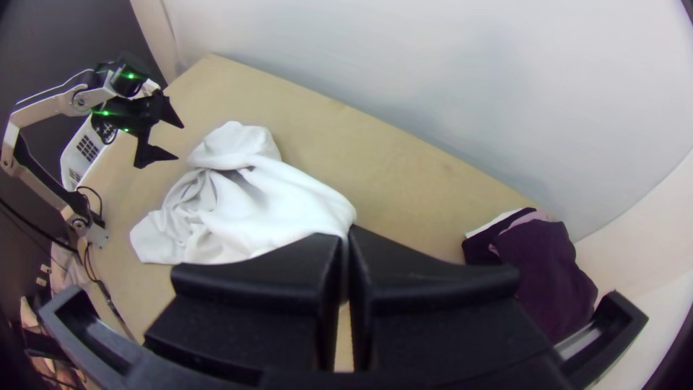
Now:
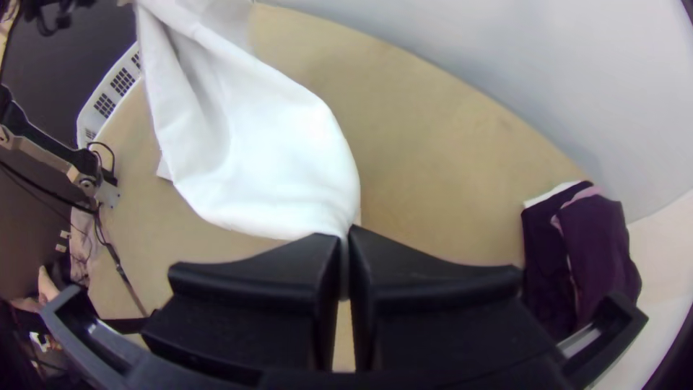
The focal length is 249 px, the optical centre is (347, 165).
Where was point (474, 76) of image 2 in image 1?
[420, 126]
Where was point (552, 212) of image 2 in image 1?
[488, 241]
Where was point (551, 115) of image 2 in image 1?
[493, 152]
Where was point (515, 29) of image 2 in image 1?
[453, 81]
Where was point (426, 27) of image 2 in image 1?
[374, 85]
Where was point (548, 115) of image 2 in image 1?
[491, 152]
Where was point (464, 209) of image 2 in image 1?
[409, 245]
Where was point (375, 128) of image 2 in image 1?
[329, 181]
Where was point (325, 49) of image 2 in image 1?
[286, 110]
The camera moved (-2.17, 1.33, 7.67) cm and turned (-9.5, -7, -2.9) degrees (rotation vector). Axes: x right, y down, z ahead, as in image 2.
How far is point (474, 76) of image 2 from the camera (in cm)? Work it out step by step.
Match in image 1: (420, 126)
Lens distortion: too large to triangulate
Estimated depth ≈ 47.1 cm
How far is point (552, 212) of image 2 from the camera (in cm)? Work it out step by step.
Match in image 1: (488, 241)
Lens distortion: too large to triangulate
Estimated depth ≈ 27.3 cm
